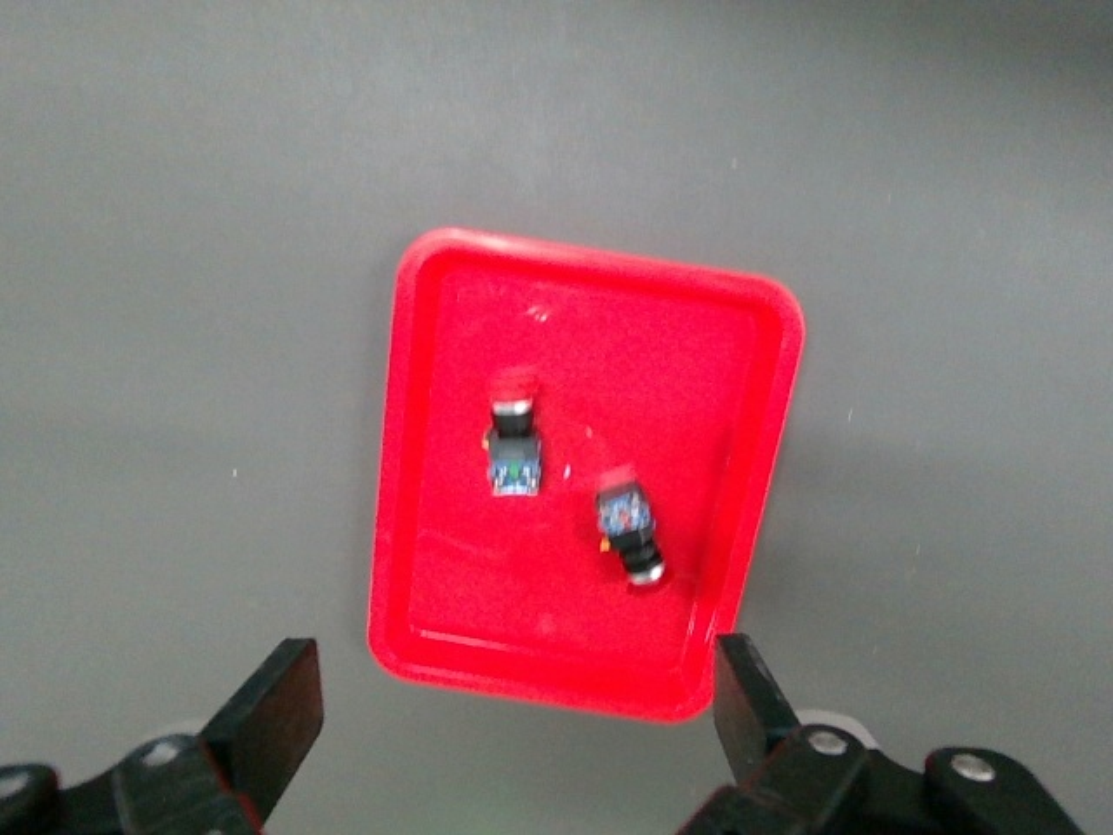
The width across the red tray at column 574, row 333 works out to 10.6 inches.
The red tray at column 574, row 333 sits 18.3 inches from the camera.
